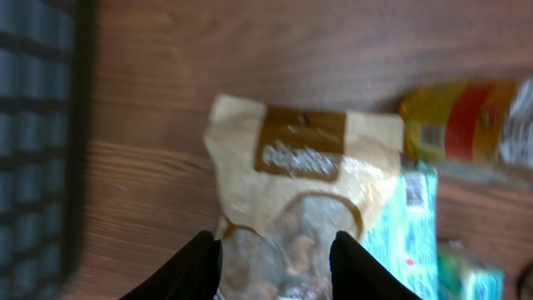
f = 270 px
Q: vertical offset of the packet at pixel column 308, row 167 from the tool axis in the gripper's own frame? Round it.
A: Down: 3 centimeters.
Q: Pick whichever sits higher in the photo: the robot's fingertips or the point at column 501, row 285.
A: The robot's fingertips.
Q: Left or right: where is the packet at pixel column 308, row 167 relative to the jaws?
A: Right.
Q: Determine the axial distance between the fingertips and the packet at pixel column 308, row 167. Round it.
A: 11 centimeters.
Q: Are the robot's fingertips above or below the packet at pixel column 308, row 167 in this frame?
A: Below.
